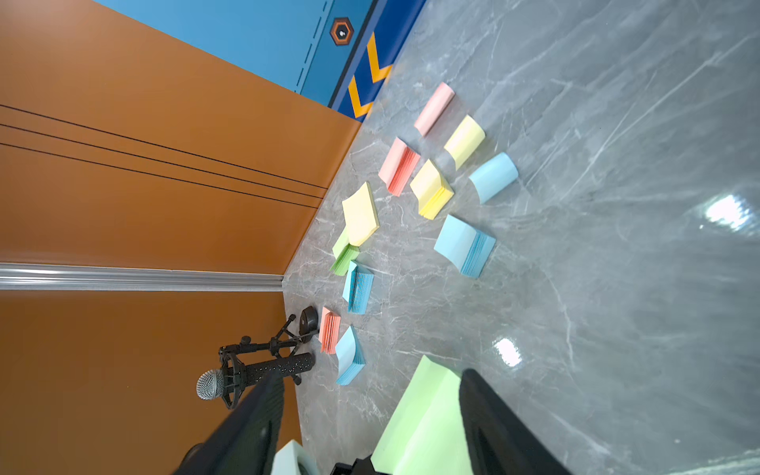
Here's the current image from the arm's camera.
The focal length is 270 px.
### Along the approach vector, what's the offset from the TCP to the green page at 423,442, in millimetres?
41 mm.

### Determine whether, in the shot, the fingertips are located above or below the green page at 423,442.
Above.

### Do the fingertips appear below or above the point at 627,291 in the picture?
Below.

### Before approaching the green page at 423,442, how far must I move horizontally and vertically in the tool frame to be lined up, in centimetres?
3 cm to the right, 11 cm down.

